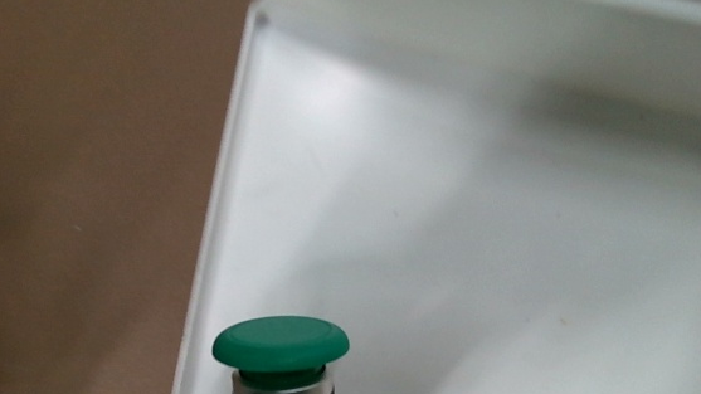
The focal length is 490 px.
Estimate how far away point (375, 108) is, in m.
0.22
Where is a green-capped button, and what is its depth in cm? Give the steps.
Location: (283, 343)
Opposite edges: (214, 344), (347, 344)
Span in pixels = 347 − 214 = 133 px
Real span ≈ 3.6 cm
Distance = focal length × real span ÷ span in pixels = 490 × 3.6 ÷ 133 = 13.3 cm
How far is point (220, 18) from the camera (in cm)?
24.8
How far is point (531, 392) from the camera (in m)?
0.23
